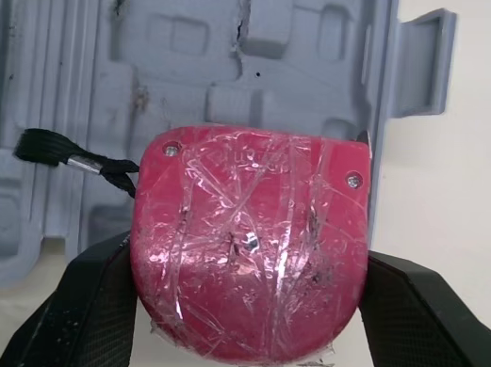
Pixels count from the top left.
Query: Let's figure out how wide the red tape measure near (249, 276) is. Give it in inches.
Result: 2.2 inches.
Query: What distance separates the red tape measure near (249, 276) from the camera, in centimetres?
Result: 8.2 centimetres.
